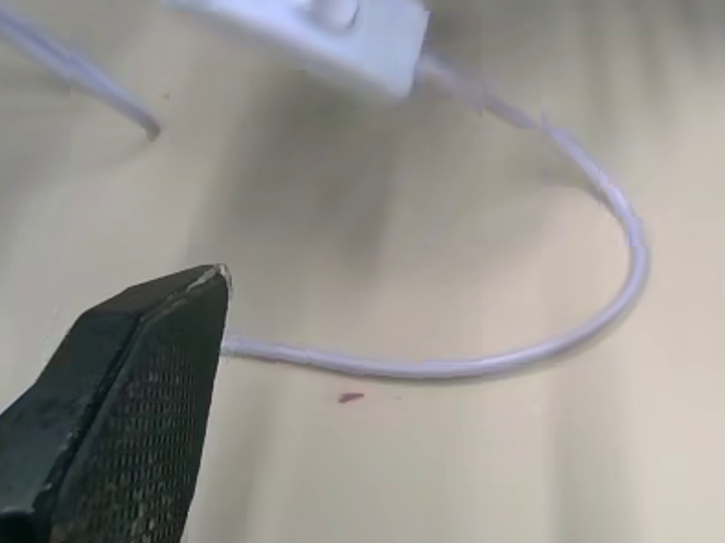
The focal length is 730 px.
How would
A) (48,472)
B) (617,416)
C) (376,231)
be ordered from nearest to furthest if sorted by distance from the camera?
(48,472) < (617,416) < (376,231)

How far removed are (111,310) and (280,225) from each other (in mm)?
166

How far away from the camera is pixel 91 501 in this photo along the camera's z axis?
0.066 m

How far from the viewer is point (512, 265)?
0.731 feet

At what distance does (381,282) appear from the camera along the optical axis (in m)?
0.226

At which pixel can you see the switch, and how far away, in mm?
(306,0), 146 mm

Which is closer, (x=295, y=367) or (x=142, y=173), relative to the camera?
(x=295, y=367)

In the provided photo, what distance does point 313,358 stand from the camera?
0.209 m

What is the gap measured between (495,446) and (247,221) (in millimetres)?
114

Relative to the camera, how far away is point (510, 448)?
187mm

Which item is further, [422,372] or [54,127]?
[54,127]

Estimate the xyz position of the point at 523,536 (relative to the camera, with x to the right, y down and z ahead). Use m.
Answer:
(0.038, 0.062, 0.172)

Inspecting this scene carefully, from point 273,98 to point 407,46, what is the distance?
14.2 cm

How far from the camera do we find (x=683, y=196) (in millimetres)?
230

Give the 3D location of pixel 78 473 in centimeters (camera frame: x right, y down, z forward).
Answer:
(-2.4, 1.7, 6.4)

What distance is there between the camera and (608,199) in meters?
0.234

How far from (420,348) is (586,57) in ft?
0.502

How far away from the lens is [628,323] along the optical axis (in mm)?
204
